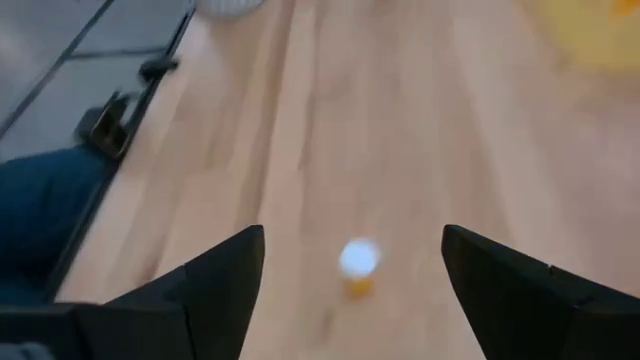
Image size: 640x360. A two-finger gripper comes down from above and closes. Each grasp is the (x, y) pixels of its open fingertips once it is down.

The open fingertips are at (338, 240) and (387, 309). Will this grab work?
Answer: Yes

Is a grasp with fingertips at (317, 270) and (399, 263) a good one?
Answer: Yes

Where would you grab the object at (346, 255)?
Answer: [[330, 275], [388, 272]]

